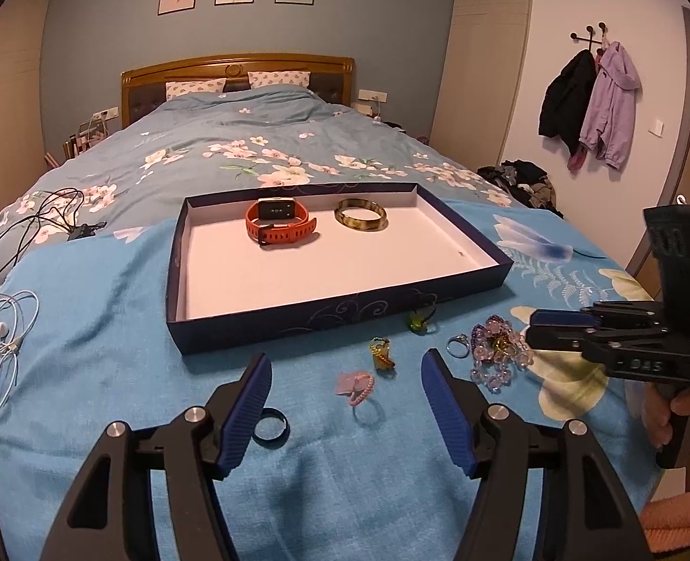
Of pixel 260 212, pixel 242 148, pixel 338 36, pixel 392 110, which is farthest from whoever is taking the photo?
pixel 392 110

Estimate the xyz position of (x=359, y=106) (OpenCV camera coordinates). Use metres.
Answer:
(0.121, -1.445, 2.121)

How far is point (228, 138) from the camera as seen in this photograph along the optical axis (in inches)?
29.44

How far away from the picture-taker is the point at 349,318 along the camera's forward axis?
20.5cm

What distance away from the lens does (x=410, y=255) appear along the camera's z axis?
29.2cm

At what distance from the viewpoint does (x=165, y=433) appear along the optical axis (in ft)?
0.205

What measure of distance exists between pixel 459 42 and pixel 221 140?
2334 millimetres

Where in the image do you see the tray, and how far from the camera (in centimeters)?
(342, 308), 19.5 centimeters

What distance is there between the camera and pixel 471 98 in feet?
6.076

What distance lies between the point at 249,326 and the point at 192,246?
0.455 ft

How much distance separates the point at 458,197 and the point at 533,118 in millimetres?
1431

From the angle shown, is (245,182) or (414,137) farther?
(414,137)

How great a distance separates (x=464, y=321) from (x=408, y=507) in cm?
15.4

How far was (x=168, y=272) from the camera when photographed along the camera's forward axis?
182mm

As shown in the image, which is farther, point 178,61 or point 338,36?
point 338,36

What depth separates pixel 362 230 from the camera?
31.7 centimetres

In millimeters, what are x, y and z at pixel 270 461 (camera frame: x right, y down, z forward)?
(-39, 94, 127)

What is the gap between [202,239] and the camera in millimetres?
270
